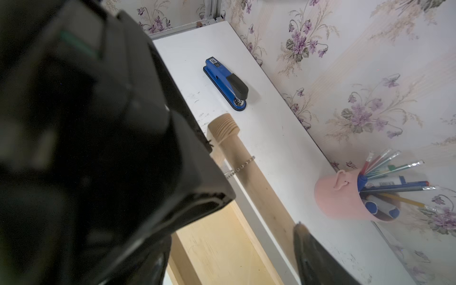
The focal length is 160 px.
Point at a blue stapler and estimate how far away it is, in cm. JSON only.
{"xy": [231, 87], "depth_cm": 39.3}
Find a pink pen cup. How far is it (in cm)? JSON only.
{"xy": [338, 198], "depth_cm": 32.4}
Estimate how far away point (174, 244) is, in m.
0.30
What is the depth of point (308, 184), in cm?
39.6
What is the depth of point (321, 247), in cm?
7.4
